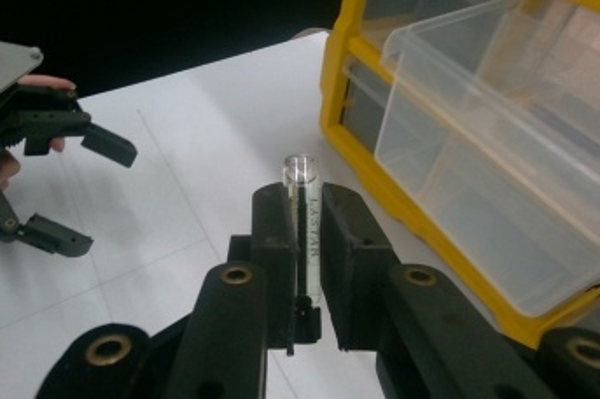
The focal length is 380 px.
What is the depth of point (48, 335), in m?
0.273
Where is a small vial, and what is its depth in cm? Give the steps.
Location: (301, 175)
Endpoints: (302, 154), (302, 296)
Size in pixels = 296 - 154 = 142 px
Real size ~ 3.3 cm
Distance = focal length * real size / size in pixels = 380 * 3.3 / 142 = 8.8 cm
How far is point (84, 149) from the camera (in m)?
0.390
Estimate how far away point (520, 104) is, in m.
0.209
